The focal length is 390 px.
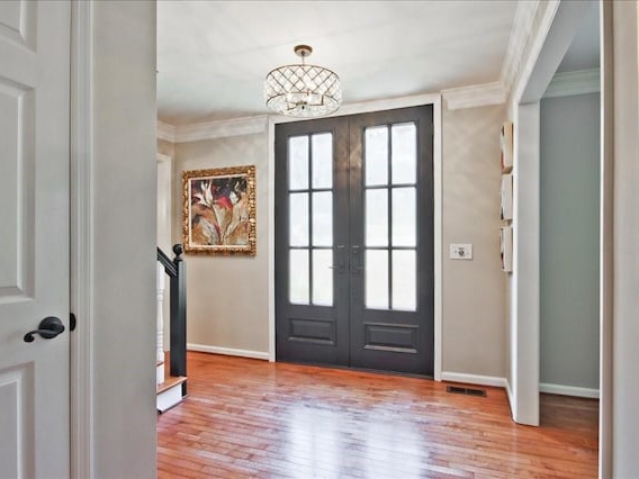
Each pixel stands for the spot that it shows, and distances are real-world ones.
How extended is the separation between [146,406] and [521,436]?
2.05 m

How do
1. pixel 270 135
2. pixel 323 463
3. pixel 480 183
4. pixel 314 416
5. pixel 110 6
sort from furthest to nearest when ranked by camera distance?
1. pixel 270 135
2. pixel 480 183
3. pixel 314 416
4. pixel 323 463
5. pixel 110 6

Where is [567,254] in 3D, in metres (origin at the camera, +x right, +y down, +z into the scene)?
(1.81, 0.11, 2.85)

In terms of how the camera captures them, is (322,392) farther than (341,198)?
No

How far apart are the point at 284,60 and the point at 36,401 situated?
232cm

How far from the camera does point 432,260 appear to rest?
3255 mm

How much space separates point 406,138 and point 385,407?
2139 millimetres

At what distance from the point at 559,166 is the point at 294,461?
8.69 ft

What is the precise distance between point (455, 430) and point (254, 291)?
7.13 feet

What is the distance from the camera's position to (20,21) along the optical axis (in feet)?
3.66

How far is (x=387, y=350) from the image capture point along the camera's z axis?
3376 millimetres

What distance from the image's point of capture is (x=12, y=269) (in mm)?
1092

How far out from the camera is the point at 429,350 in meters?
3.27

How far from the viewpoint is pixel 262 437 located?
2273 millimetres

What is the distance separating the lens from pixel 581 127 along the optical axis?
9.22 feet

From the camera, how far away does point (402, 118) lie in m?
3.34

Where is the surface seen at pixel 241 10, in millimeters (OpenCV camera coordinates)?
(-405, -1187, 2030)

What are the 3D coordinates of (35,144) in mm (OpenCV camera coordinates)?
(-818, -274, 1130)

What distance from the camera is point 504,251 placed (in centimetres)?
268

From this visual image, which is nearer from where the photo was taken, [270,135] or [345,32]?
[345,32]

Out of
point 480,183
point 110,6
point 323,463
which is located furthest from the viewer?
point 480,183

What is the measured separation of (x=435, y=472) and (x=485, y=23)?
2.37 metres
